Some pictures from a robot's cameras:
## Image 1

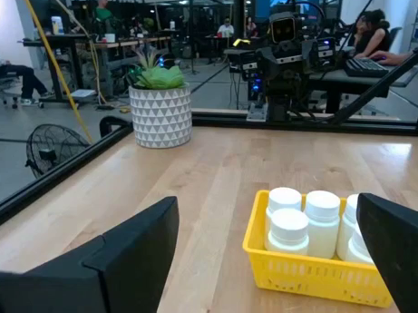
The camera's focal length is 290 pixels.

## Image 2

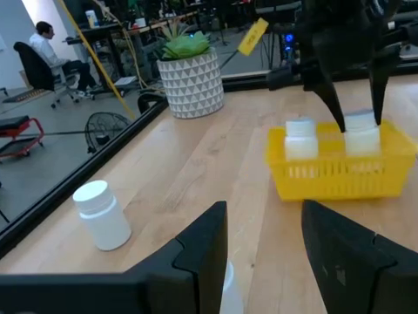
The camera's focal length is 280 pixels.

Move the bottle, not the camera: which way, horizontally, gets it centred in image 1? Left
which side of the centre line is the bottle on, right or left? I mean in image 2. Left
